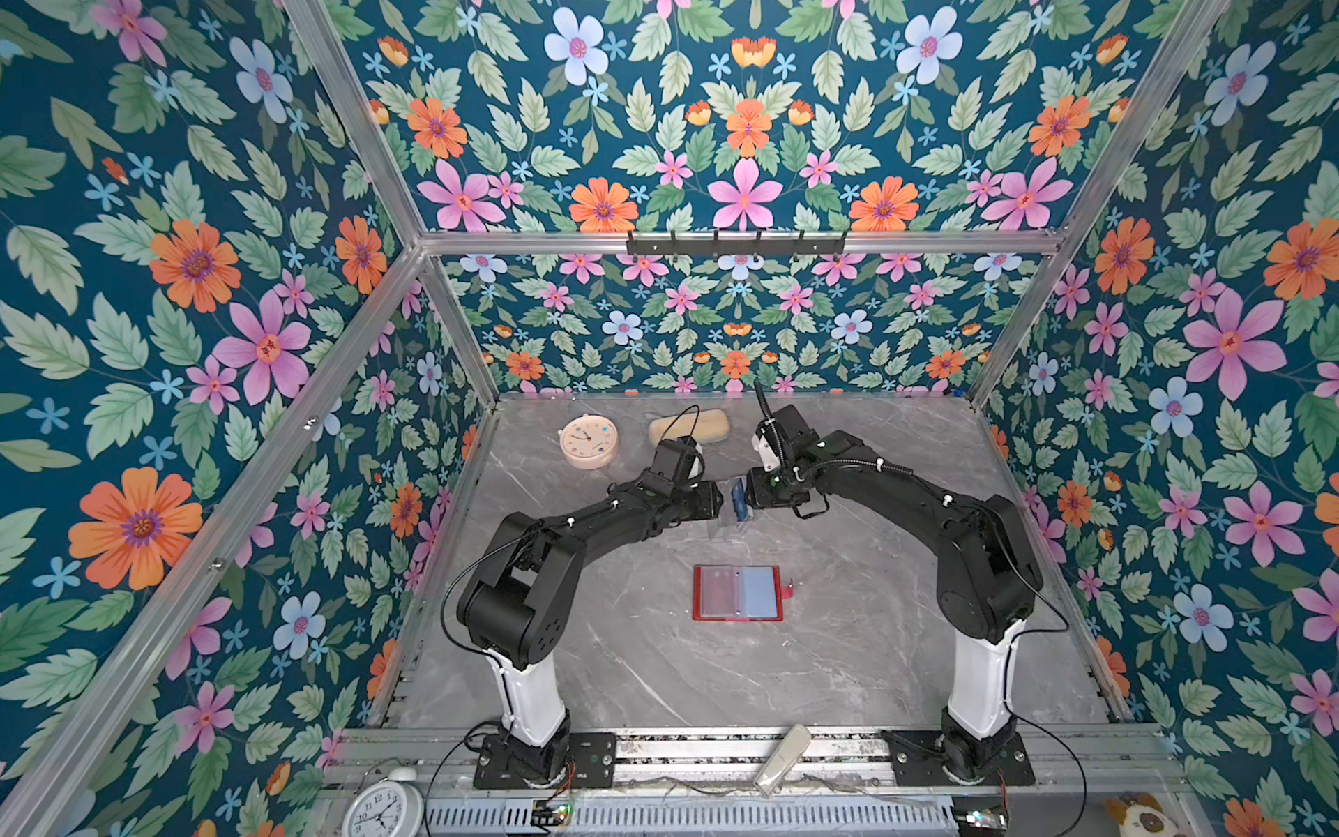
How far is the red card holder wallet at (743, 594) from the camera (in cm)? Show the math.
Edge pixels: (743, 565), (743, 622)
Real size ~ 10.1 cm
Size in pixels = 622 - 565 = 57 px
Focal length ~ 510 px
Distance from the camera = focal length * real size / size in pixels = 510 * 10.1 / 57 = 90.4 cm
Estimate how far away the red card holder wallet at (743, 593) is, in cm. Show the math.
Edge pixels: (692, 593), (794, 593)
Real size ~ 18.4 cm
Size in pixels = 794 - 692 = 102 px
Distance from the camera = focal length * real size / size in pixels = 510 * 18.4 / 102 = 92.0 cm
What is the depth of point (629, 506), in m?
0.666
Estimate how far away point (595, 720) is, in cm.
80.4
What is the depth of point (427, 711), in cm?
81.2
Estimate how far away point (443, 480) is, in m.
1.090
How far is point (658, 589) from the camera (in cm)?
93.3
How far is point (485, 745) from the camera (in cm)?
77.1
